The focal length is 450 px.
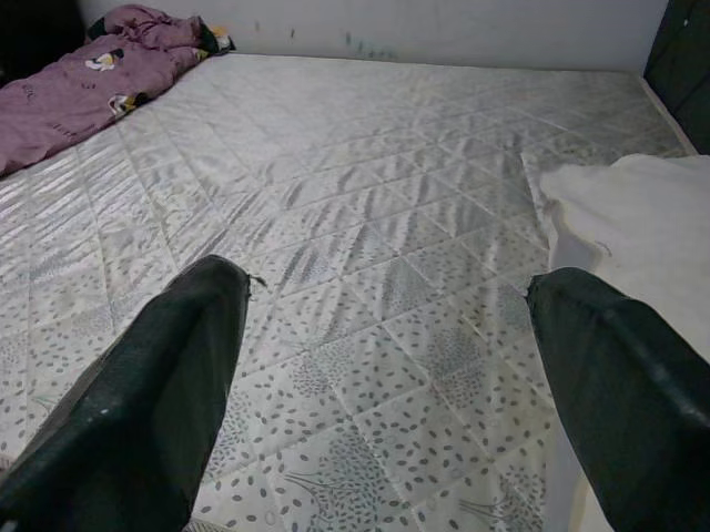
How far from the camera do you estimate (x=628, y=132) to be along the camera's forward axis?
962 millimetres

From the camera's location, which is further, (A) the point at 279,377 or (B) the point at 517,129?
(B) the point at 517,129

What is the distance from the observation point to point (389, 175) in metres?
0.847

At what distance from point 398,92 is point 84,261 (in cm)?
86.0

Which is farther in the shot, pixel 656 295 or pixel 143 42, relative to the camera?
pixel 143 42

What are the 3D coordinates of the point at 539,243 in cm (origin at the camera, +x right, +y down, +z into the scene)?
(27.8, -3.1, 68.2)

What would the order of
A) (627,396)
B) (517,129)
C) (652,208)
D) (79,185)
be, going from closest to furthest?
(627,396) < (652,208) < (79,185) < (517,129)

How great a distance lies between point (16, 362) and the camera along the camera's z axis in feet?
1.734

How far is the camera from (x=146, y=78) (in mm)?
1236

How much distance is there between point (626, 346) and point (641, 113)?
119.7cm

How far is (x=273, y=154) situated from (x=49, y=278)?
0.458 metres

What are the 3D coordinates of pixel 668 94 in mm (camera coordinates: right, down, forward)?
(719, -391, 1034)

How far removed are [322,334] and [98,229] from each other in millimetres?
449

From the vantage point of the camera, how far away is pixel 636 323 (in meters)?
0.072

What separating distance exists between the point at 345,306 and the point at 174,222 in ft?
1.152

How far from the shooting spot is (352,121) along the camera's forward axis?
41.16 inches

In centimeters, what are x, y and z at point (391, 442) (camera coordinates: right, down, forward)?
(3.4, 17.7, 44.2)

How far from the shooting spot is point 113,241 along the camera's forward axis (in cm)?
70.9

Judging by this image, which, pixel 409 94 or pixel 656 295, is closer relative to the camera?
pixel 656 295

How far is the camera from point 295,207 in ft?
2.510

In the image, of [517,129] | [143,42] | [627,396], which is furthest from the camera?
[143,42]

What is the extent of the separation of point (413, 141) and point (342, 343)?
567 millimetres

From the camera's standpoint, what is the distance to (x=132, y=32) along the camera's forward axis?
1.469m
